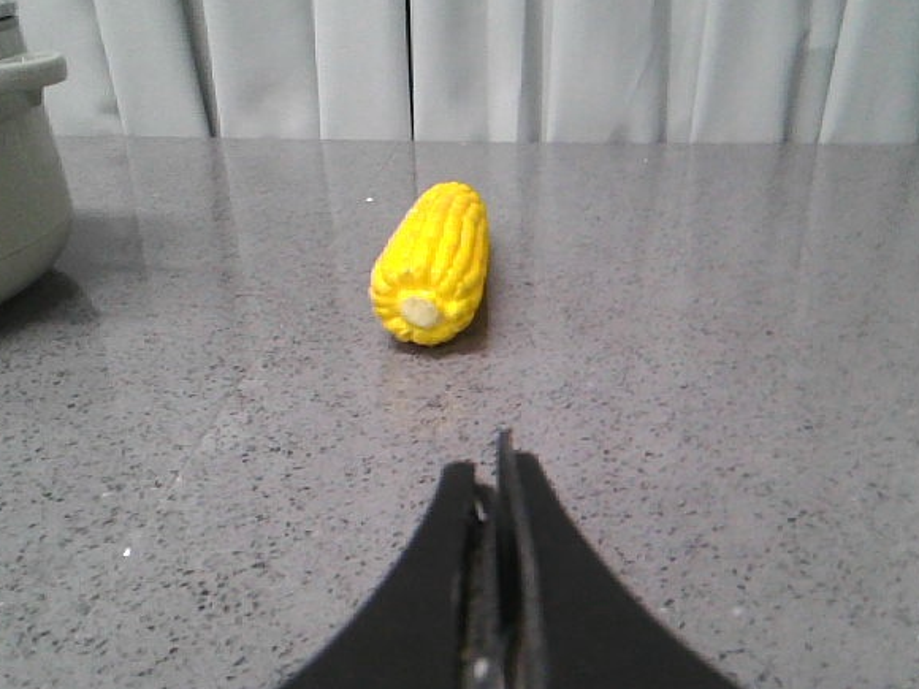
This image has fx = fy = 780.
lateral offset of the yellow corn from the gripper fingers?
0.026 m left
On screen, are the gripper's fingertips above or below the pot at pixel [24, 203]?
below
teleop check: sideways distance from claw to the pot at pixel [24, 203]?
0.220 m left
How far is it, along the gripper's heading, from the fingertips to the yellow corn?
0.224 m
